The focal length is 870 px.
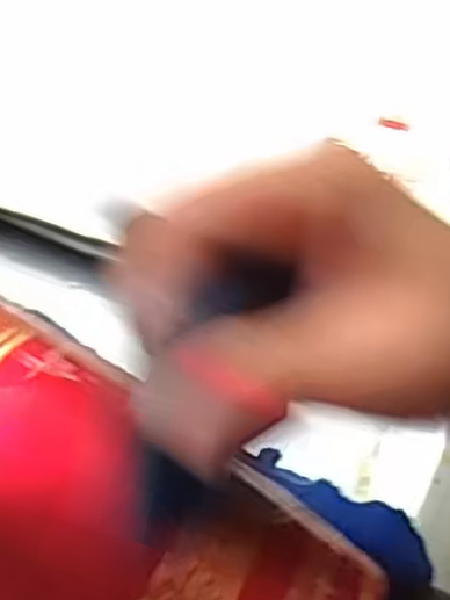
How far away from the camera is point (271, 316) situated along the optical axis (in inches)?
7.84

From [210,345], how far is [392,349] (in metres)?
0.042

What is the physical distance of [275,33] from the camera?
2.075ft

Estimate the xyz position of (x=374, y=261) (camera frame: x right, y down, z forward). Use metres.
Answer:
(0.035, -0.010, 0.207)

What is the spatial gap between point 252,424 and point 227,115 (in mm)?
508

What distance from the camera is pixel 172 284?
19.4cm

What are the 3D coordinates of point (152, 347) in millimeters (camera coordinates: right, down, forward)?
(-16, 10, 192)

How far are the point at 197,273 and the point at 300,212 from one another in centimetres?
3.0

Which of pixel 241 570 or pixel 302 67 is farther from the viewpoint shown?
pixel 302 67

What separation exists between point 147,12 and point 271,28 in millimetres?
95

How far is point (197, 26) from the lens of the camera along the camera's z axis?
0.644 meters

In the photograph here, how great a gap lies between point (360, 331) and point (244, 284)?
2.9 centimetres

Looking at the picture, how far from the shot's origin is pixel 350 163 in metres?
0.216

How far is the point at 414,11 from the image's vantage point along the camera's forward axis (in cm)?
57.0

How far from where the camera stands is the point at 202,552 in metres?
0.211

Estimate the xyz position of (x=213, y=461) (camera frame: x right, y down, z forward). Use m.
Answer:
(-0.003, 0.033, 0.187)

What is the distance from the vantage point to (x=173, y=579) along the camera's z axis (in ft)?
0.680

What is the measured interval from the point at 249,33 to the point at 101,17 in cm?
11.4

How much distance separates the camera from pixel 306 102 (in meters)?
0.654
